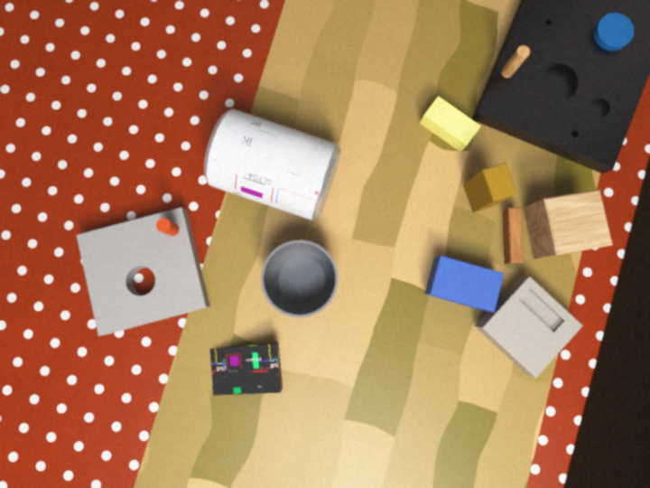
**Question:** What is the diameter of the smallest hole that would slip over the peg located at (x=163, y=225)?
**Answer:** 1.3 cm

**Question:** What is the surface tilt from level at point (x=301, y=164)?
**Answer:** 0 degrees

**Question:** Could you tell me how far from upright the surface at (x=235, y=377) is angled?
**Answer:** 70 degrees

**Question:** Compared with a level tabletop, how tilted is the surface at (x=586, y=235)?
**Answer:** 0 degrees

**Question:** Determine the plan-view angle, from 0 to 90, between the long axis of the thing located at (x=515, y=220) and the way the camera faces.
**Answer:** 0 degrees

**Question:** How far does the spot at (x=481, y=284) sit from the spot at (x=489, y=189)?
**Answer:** 8.9 cm

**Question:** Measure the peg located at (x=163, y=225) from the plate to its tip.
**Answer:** 2.9 cm

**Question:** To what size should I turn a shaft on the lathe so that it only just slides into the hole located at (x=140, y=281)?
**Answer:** 2.8 cm

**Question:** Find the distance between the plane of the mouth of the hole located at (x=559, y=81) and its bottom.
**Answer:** 0.9 cm

